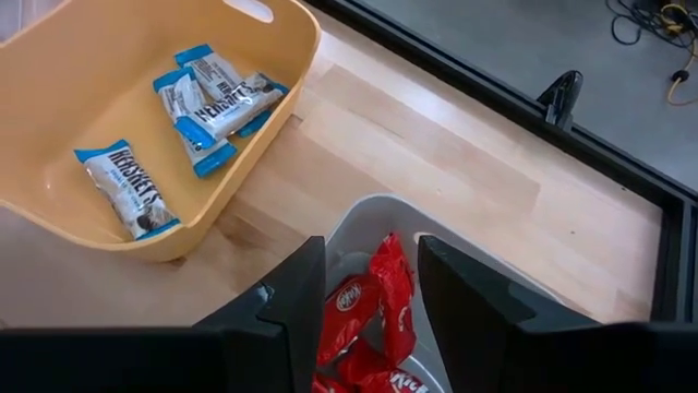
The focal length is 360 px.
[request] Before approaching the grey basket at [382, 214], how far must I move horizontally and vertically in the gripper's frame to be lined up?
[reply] 0.9 centimetres right, 2.7 centimetres down.
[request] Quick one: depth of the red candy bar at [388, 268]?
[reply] 19.9 centimetres.
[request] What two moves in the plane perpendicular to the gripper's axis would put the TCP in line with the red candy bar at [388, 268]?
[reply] 1.2 centimetres right, 5.2 centimetres down.
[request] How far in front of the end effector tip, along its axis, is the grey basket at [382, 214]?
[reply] 9.3 centimetres.
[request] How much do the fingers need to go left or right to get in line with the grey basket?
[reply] 0.9 centimetres right.
